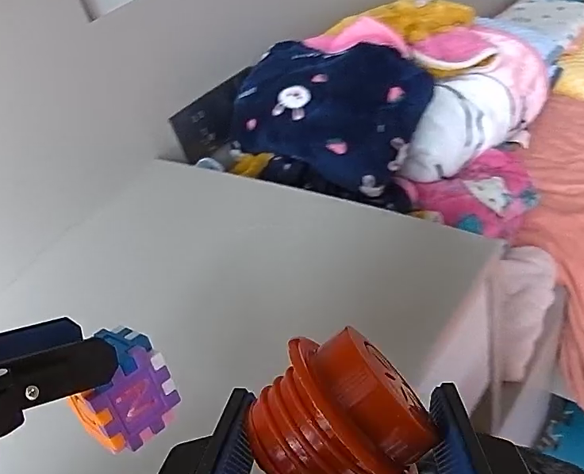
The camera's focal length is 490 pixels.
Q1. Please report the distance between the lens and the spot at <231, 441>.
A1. 3.6 inches

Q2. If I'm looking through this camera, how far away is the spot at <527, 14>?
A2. 47.9 inches

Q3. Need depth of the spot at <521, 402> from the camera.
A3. 23.6 inches

